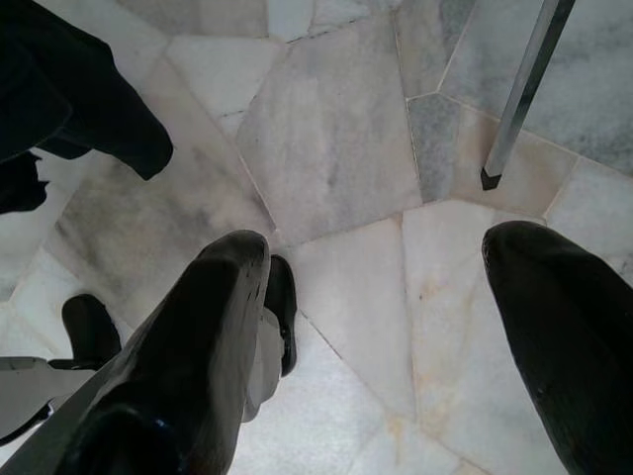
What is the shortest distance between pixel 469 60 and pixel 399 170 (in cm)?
20.7

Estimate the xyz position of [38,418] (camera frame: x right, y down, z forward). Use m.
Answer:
(-0.297, 0.196, 0.423)

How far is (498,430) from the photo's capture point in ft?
2.178

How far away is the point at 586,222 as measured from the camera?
25.57 inches

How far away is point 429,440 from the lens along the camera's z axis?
2.178ft

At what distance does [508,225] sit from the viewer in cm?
9.7

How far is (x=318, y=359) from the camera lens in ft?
2.156

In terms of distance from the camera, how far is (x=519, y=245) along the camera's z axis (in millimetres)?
87

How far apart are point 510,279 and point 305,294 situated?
57.7 centimetres

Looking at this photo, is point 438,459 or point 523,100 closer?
point 523,100

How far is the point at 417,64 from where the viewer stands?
25.19 inches

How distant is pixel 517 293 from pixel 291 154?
1.927 feet

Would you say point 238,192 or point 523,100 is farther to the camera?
point 238,192

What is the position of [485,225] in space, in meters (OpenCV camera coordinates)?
(0.272, -0.013, 0.649)

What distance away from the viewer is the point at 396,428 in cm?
66.2

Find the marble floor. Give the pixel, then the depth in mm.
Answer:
[336, 147], 647 mm

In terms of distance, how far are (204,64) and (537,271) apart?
0.674 meters

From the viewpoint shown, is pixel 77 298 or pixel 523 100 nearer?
pixel 523 100
